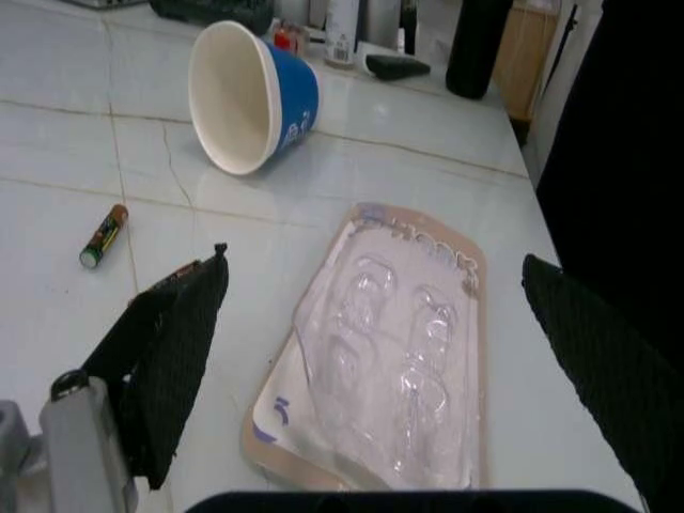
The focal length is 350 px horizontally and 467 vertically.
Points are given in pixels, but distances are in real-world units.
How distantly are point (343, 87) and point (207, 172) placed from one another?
0.28m

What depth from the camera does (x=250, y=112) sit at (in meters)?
0.32

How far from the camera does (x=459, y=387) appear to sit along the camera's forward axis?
0.629ft

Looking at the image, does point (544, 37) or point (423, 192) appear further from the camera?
point (544, 37)

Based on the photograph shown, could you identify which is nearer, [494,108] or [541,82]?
[494,108]

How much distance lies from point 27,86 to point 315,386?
1.342ft

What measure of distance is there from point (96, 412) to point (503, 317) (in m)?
0.23

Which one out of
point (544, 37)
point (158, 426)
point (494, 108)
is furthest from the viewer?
point (544, 37)

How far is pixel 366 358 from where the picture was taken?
196mm

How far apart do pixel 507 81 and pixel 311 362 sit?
2065mm

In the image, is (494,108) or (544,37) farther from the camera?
(544,37)

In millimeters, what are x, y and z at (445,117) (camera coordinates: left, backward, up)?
(-152, -487, 150)

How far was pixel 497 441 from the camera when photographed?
174 millimetres

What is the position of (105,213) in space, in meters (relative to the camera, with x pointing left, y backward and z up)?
(0.166, -0.247, 0.025)

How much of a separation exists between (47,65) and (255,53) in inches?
12.02

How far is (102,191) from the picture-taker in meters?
0.26

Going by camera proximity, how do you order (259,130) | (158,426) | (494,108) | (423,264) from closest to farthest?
(158,426) < (423,264) < (259,130) < (494,108)

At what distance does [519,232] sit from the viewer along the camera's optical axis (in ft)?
1.02

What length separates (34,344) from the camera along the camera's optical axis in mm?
173

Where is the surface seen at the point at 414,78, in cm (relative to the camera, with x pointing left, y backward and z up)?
(-13.2, -59.3, 23.3)

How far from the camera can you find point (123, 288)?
0.20m

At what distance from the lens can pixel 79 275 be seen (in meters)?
0.21
